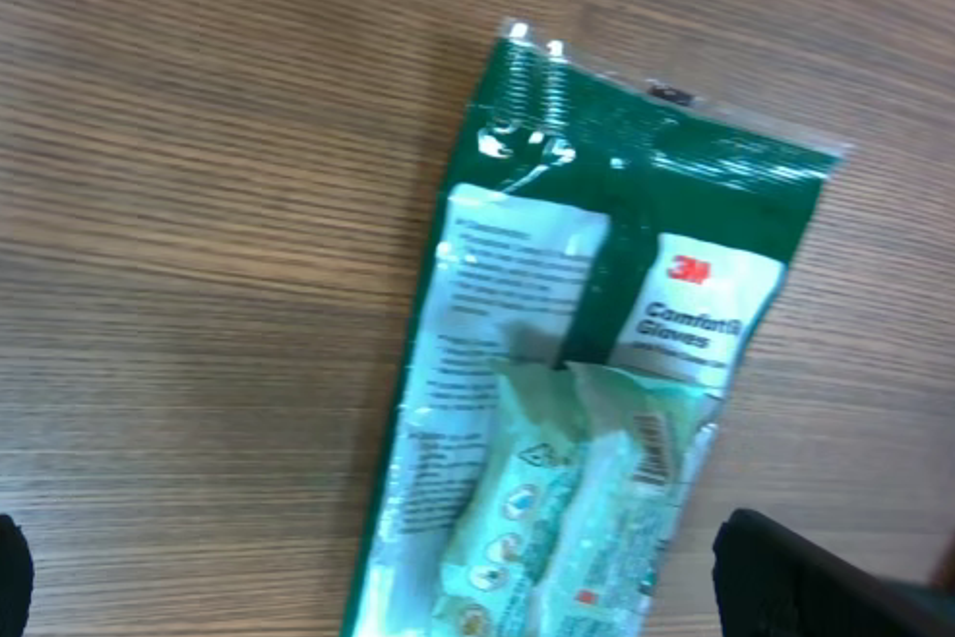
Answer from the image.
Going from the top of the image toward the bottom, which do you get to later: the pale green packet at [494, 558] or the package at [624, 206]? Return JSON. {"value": "the pale green packet"}
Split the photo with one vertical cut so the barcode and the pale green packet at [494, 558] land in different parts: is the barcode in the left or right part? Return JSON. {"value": "right"}
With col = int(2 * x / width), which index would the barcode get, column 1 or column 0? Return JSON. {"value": "column 1"}
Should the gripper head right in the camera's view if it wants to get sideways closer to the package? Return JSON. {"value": "yes"}
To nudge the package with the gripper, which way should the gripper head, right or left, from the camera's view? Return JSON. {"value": "right"}
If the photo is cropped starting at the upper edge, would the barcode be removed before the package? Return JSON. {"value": "no"}
